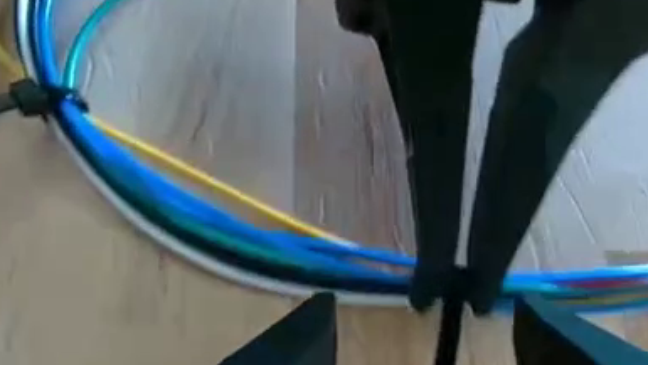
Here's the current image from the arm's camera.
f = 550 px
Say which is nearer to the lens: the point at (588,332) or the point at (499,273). The point at (588,332)
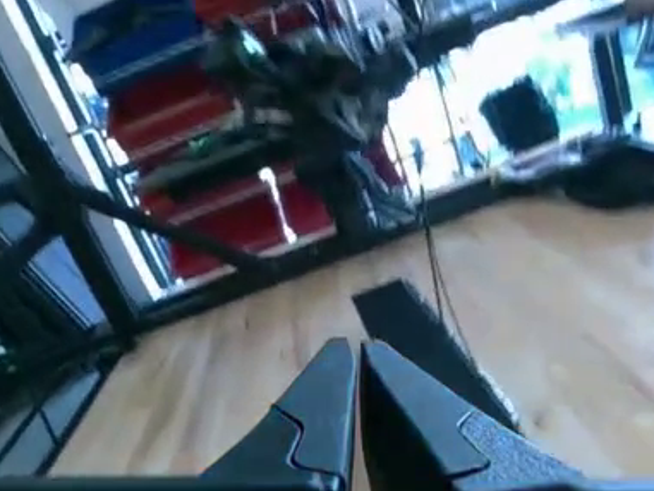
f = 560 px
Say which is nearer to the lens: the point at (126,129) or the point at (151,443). The point at (151,443)
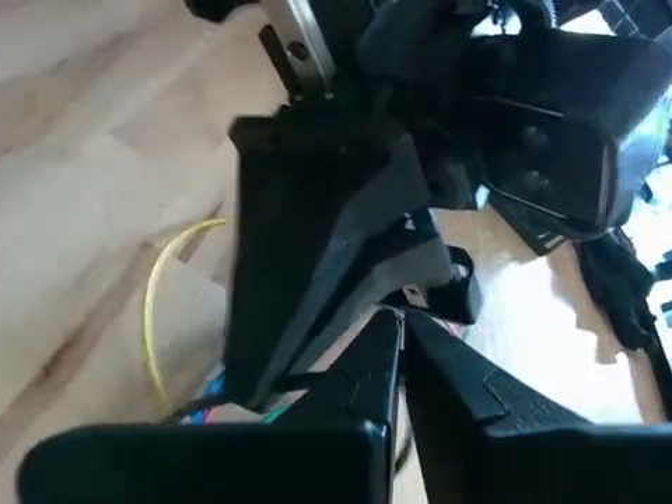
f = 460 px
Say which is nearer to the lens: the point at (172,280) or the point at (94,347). The point at (94,347)
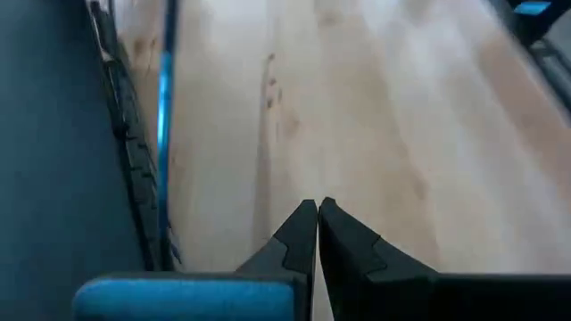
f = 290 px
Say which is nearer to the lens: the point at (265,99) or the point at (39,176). The point at (39,176)
